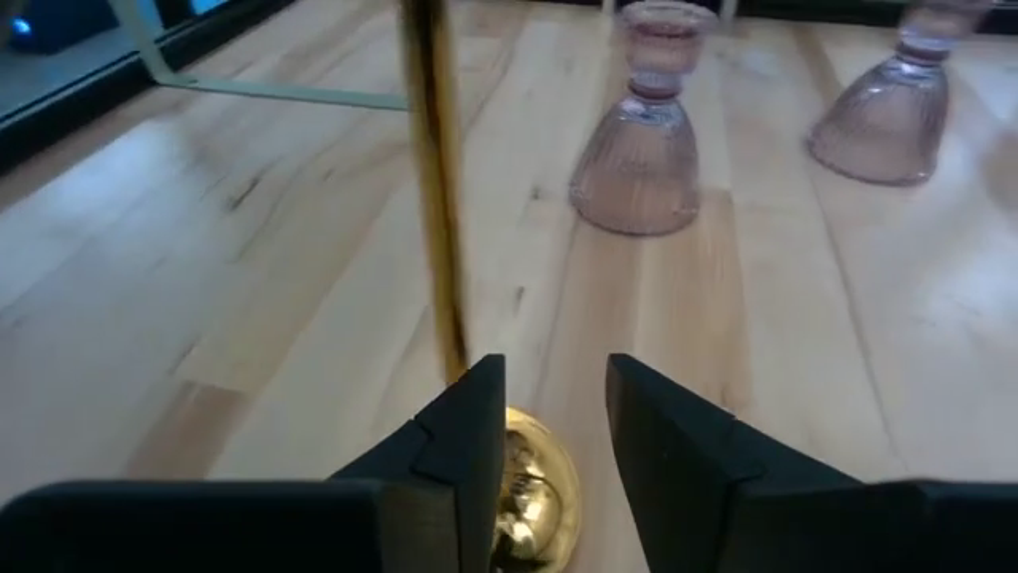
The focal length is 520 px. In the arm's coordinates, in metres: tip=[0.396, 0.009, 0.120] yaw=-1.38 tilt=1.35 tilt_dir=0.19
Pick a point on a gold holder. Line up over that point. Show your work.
Gold holder: at (538, 494)
Going straight down, the gripper lands at: (548, 554)
Offset right in the picture ≈ -0.002 m
Offset up in the picture ≈ 0.015 m
Picture right, in the arm's axes = (cos(yaw), sin(yaw)) = (cos(-1.38), sin(-1.38)) = (0.190, -0.982)
Picture up, in the arm's axes = (-sin(yaw), cos(yaw)) = (0.982, 0.190)
Move = offset right × picture right + offset up × picture up = -0.002 × (0.190, -0.982) + 0.015 × (0.982, 0.190) = (0.014, 0.005) m
New position = tip + move = (0.396, 0.009) + (0.014, 0.005) = (0.410, 0.014) m
Length of the move = √(0.014² + 0.005²) = 0.015 m
Already lined up (within 0.02 m)? 0.015 < 0.02, so yes
